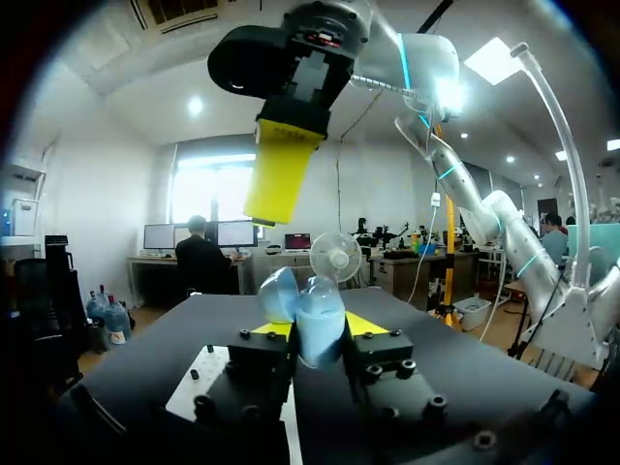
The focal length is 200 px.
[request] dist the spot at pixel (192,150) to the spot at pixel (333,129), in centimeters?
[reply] 226.3 cm
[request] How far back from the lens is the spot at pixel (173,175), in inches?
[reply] 101.8 in
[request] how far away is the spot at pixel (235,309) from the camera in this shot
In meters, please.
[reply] 0.513 m
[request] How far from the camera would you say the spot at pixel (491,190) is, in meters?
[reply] 3.243 m
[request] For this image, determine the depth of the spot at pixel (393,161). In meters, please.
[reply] 3.001 m
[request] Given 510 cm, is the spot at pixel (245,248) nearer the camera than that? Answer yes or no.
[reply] yes
